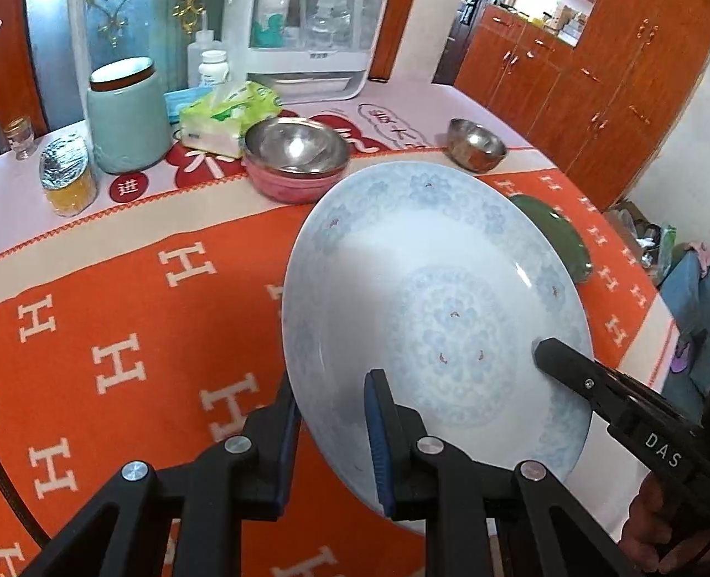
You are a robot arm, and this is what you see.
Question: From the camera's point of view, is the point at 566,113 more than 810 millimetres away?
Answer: yep

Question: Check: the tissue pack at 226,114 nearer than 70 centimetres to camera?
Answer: yep

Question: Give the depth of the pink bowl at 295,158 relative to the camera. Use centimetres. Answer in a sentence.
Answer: In camera coordinates, the pink bowl at 295,158 has a depth of 37.9 centimetres.

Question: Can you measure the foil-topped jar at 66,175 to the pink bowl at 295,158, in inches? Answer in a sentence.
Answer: As the crow flies, the foil-topped jar at 66,175 to the pink bowl at 295,158 is 11.2 inches.

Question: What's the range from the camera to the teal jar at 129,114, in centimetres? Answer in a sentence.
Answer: Seen from the camera, the teal jar at 129,114 lies at a depth of 29.5 centimetres.

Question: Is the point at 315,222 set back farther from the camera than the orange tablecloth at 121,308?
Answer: nope

